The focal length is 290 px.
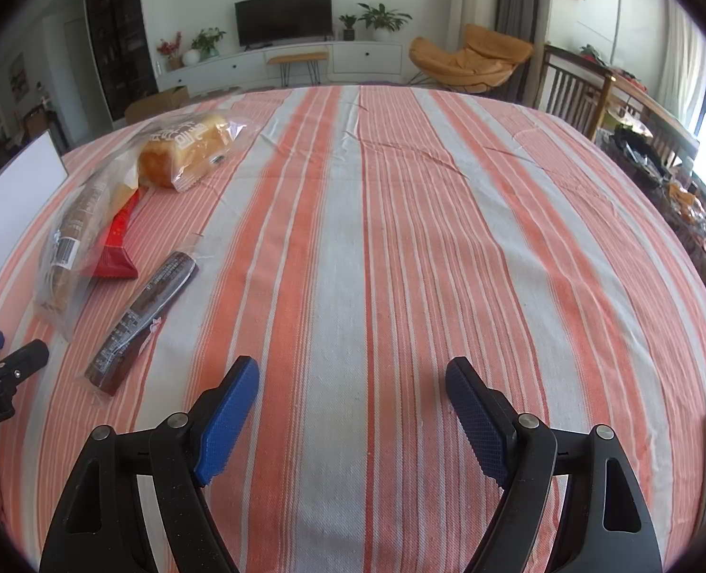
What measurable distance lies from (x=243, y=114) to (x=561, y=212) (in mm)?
379

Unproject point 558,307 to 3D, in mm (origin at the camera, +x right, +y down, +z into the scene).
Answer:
(116, 12, 135)

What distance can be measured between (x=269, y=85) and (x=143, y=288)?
2730 mm

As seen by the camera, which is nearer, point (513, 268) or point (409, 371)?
point (409, 371)

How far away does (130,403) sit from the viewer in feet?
0.338

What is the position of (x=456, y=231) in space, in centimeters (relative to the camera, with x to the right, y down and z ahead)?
(6.4, -3.4, 17.0)

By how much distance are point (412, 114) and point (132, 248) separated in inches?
12.59

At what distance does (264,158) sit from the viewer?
23.1cm

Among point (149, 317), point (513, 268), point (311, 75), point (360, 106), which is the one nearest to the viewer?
point (149, 317)

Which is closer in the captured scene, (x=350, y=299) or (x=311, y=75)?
(x=350, y=299)

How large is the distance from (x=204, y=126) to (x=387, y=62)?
2.549m

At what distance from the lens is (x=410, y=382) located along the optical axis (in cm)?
11.5

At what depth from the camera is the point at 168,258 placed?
5.70 inches

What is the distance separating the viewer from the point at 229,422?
0.079 m

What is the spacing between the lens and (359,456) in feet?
0.318

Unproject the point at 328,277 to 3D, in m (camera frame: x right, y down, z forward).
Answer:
(-0.013, -0.004, 0.149)

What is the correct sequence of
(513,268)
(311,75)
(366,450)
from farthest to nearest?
(311,75) > (513,268) > (366,450)

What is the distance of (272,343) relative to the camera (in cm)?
12.6

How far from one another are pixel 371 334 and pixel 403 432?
0.152ft

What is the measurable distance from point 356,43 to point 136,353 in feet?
8.794

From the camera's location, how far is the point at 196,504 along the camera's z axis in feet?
0.133

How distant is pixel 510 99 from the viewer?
5.638 ft

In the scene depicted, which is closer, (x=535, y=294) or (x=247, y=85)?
(x=535, y=294)
